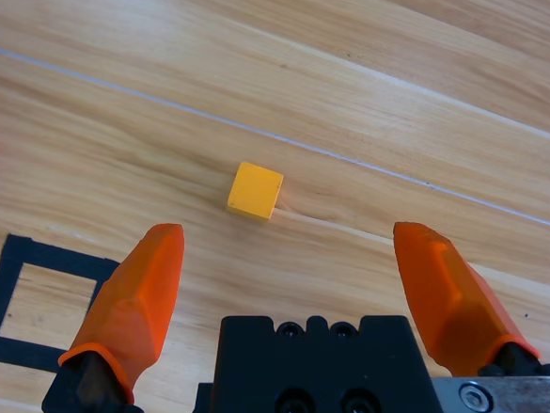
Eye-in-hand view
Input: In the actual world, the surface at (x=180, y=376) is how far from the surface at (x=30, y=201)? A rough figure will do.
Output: roughly 0.20 m
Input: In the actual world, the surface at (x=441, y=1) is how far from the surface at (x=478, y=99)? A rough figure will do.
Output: roughly 0.12 m
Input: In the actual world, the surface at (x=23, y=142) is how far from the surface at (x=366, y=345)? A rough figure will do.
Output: roughly 0.36 m
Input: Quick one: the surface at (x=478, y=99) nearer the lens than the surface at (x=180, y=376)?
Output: no
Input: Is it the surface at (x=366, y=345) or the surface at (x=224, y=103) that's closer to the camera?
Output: The surface at (x=366, y=345).
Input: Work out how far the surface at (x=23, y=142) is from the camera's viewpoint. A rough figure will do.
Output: That's 0.33 m.
